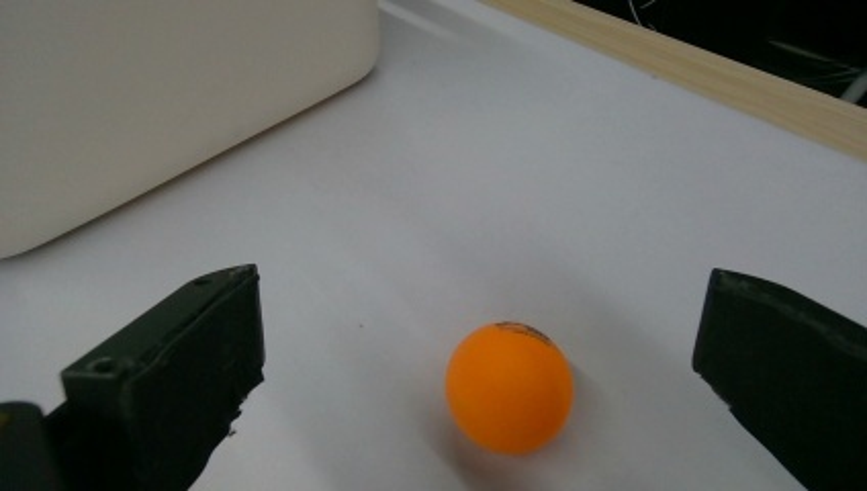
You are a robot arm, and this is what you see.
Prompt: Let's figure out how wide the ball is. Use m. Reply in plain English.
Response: Something like 0.038 m.

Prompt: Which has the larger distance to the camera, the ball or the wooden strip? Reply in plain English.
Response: The wooden strip is further away.

